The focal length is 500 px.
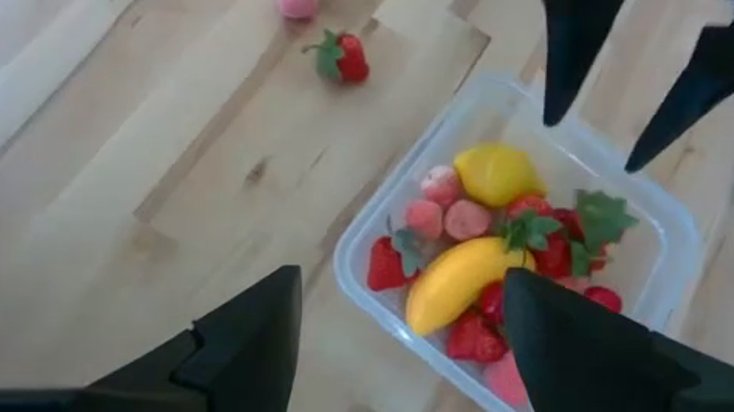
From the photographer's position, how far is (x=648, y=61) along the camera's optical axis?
1.377ft

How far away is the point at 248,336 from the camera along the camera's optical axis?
7.1 centimetres

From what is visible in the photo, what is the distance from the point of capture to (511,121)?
38.0 centimetres

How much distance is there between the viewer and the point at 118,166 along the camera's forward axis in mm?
319

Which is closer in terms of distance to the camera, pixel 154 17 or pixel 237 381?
pixel 237 381

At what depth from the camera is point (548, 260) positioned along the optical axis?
1.036ft

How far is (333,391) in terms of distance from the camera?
11.96 inches

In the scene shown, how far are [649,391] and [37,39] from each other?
400 mm

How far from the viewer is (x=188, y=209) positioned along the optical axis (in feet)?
1.05

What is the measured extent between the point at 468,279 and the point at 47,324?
9.78 inches

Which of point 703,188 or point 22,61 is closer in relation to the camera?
point 22,61

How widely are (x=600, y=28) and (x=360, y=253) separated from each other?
18.8 cm

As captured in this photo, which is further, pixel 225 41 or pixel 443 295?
pixel 225 41

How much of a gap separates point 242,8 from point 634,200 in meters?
0.33

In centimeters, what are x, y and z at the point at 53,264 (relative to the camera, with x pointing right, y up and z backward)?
(-18.9, -3.5, -29.6)

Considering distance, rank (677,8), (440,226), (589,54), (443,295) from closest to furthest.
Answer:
(589,54) → (443,295) → (440,226) → (677,8)

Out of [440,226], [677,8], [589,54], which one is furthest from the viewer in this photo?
[677,8]

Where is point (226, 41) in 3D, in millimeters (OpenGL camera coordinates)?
(-101, 119, -358)

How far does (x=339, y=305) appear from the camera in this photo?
12.57 inches

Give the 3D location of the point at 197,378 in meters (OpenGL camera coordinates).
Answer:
(-0.020, -0.021, -0.060)

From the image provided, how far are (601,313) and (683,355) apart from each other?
0.60 inches

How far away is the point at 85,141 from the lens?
32.0 centimetres

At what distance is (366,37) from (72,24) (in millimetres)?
208
